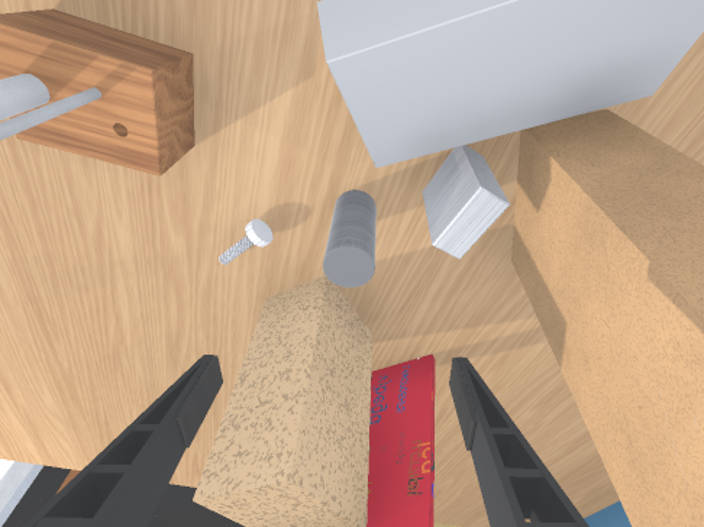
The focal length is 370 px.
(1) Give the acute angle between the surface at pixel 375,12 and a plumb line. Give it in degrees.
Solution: 40
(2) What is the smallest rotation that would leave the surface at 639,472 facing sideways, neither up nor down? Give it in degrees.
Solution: 0
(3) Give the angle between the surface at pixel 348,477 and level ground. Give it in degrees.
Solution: 90
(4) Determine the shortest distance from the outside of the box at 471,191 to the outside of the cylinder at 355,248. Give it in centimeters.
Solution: 3.2
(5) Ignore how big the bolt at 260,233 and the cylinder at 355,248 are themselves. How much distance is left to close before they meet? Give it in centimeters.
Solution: 4.7
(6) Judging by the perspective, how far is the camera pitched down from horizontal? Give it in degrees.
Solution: 53
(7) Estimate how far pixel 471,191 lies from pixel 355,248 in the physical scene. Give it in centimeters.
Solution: 6.4
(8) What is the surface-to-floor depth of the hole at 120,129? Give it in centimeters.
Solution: 0.4
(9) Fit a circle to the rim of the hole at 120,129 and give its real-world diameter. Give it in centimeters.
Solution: 0.7
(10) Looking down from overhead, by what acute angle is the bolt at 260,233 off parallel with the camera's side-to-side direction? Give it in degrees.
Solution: 39
